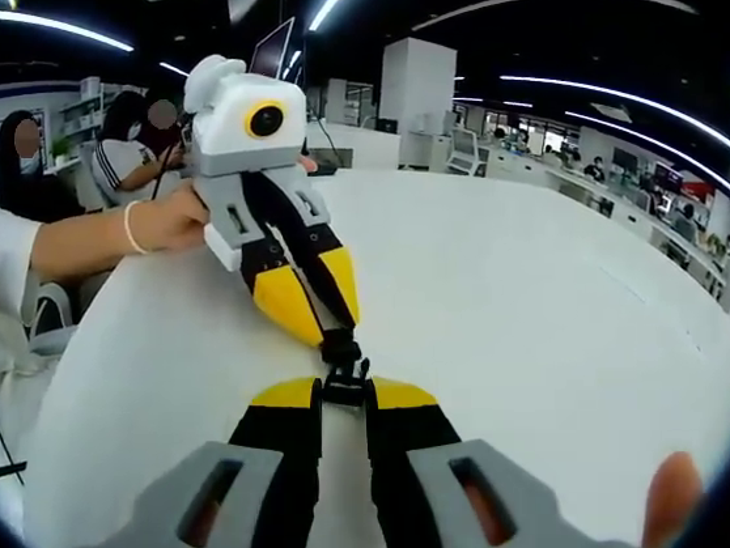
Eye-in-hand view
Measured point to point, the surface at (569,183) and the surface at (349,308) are 109 inches apart.
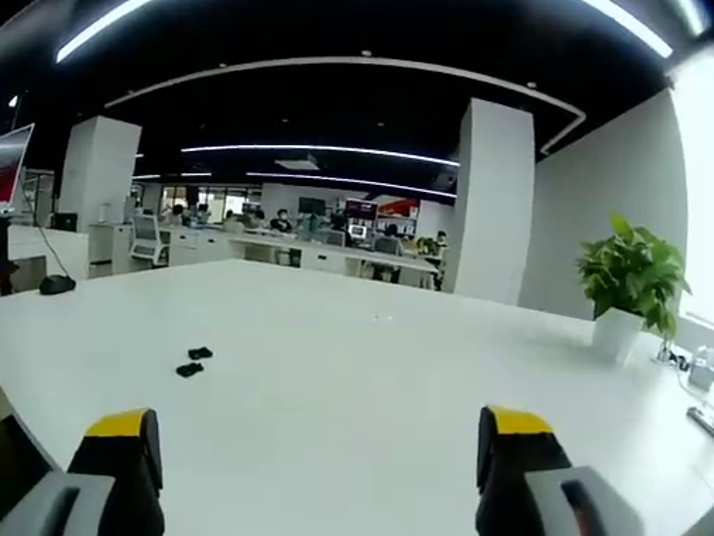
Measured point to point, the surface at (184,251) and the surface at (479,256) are 125 inches apart.
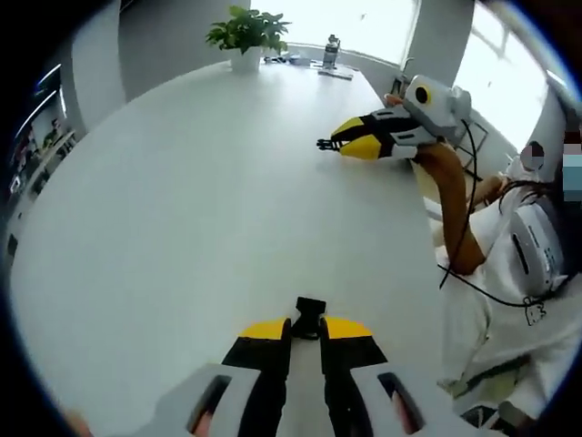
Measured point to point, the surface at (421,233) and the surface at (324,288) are 5 inches apart.
